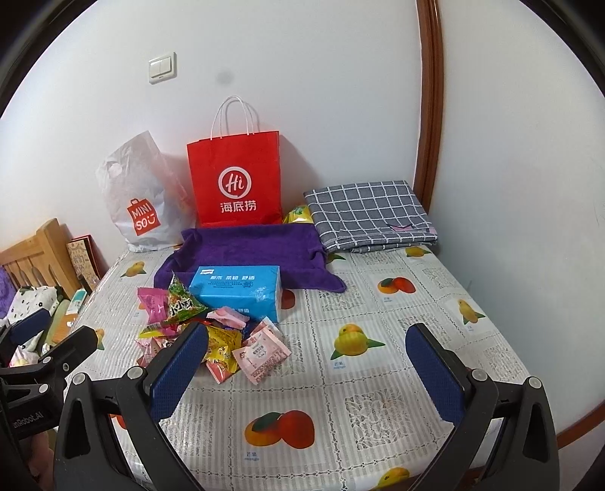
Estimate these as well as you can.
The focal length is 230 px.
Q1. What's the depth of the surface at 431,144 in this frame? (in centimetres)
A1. 61

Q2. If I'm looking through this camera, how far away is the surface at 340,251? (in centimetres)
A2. 55

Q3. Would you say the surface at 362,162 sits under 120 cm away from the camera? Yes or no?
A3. yes

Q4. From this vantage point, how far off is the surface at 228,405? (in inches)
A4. 10

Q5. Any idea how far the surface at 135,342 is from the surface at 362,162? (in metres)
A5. 0.74

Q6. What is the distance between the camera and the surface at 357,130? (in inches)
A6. 24

